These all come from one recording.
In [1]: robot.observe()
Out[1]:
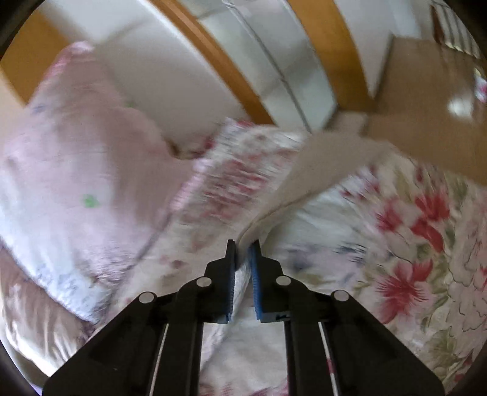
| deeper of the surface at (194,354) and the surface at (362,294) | surface at (362,294) |
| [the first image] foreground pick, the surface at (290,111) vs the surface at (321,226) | surface at (321,226) |
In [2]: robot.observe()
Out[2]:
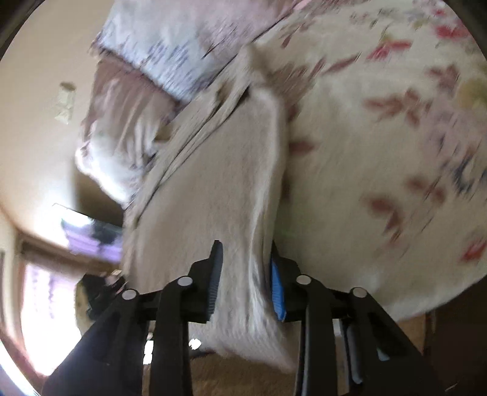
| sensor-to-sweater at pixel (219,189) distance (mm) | 183 |
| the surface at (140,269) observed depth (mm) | 338 |
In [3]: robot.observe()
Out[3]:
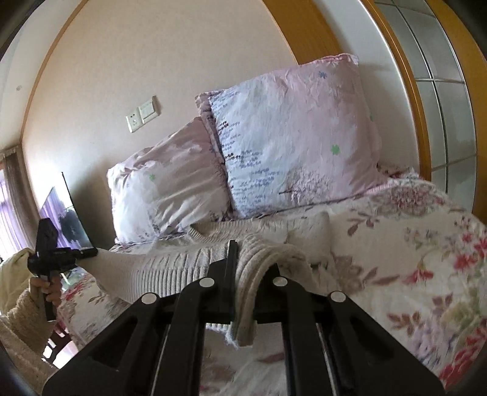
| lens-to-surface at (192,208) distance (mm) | 517 |
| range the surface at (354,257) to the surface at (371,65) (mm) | 560 |
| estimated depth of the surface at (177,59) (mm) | 501 |
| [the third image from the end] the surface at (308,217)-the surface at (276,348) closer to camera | surface at (276,348) |
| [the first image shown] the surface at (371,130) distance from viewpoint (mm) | 963 |
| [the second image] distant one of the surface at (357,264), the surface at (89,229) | surface at (89,229) |
